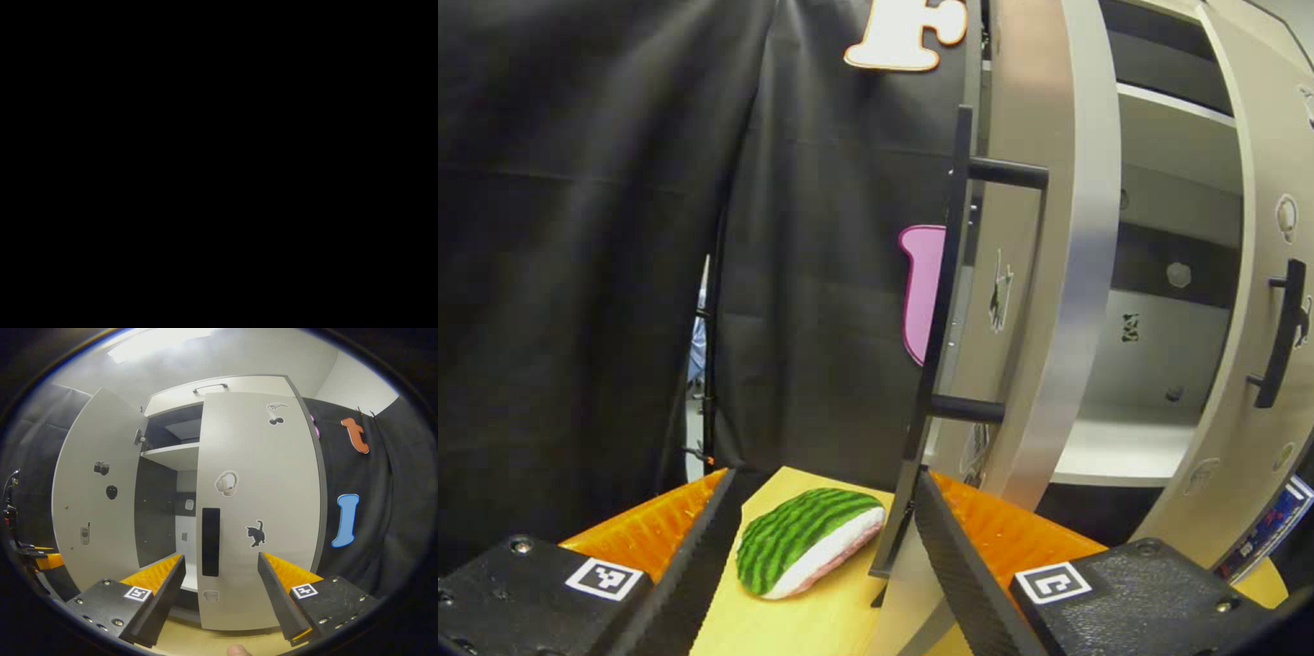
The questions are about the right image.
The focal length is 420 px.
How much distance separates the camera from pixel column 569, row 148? Around 32.5 centimeters
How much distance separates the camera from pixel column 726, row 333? Around 68.4 centimeters
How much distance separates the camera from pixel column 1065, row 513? Around 53.0 centimeters
